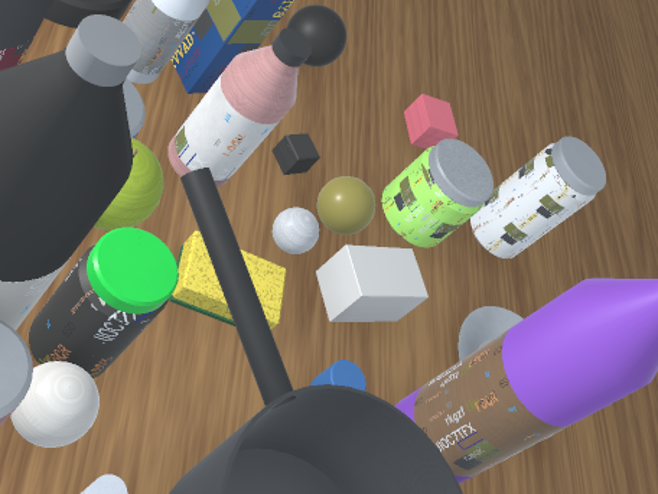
Operator: please estimate depth for the ball at pixel <296, 230>
Options: 18cm | 8cm | 38cm | 82cm
Robot: 82cm
Operator: How far into the scene is the spot at pixel <339, 415>, counting from the camera?
Options: 69cm | 114cm
Robot: 69cm
Operator: Estimate depth: the spot at pixel <181, 288>.
Options: 157cm | 74cm
Robot: 74cm
Operator: Answer this for the image: the spot at pixel <133, 309> closer to the camera than the spot at pixel <411, 279>?
Options: Yes | No
Robot: Yes
Operator: If I drew a straight line from the spot at pixel <181, 288> to the ball at pixel <296, 230>, how long would it be?
Options: 13cm | 4cm | 3cm | 7cm
Robot: 13cm
Operator: Estimate the true distance between the spot at pixel <133, 309> and the spot at pixel <335, 449>.
Options: 13cm | 5cm | 22cm | 8cm
Robot: 22cm
Operator: Quick check: how far is the spot at pixel <339, 415> from the spot at pixel <377, 270>?
Options: 18cm | 38cm
Robot: 18cm
